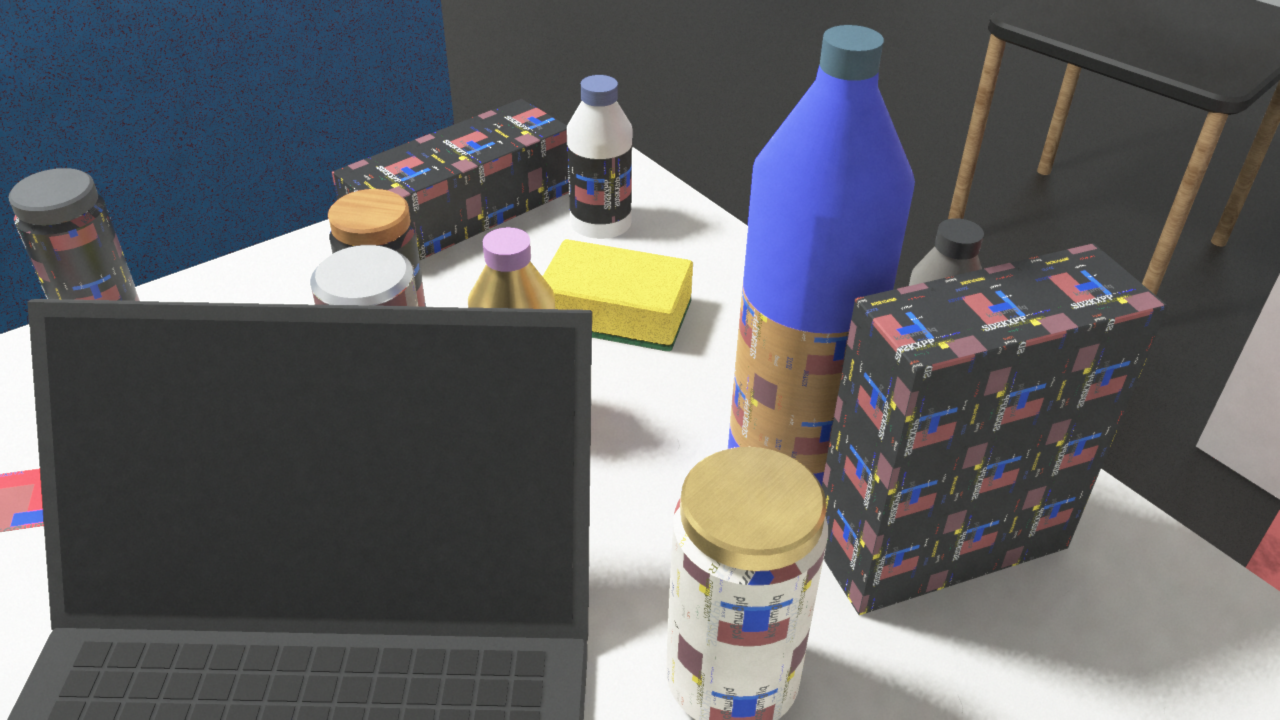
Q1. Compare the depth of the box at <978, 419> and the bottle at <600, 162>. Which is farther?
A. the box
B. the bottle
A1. B

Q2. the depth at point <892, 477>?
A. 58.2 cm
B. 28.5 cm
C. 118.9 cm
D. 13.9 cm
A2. A

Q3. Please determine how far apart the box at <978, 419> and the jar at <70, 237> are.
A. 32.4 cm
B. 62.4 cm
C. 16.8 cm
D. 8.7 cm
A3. B

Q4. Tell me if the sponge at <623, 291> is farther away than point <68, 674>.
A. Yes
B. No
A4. A

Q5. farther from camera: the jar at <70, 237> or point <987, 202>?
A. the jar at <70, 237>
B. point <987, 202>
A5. B

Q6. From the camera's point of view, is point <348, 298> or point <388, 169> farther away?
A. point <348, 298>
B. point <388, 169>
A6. B

